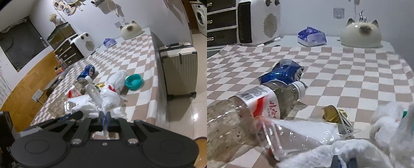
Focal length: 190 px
The distance from the camera to the crushed blue can at 283,75 is 14.6 in.
From the camera's viewpoint, the closer of the cat-shaped dish at 362,35 and the red label at 273,105 is the red label.
Of the pair the tissue pack at 312,37 and the spot at pixel 287,142, the one farther out is the tissue pack at 312,37.
Of the white heater at 258,18 and the gold wrapper at 335,113, the more distant from the viewpoint is the white heater.
The red label at 273,105 and the checkered table at 366,82 sit about 9.7 in from each other.
The image puts the spot at pixel 358,21 at a depth of 30.3 in.
The camera's distance to the checkered table at 366,82 comes out to 17.4 in.
As for the spot at pixel 363,21 and the spot at pixel 358,1, the farther away is the spot at pixel 358,1.
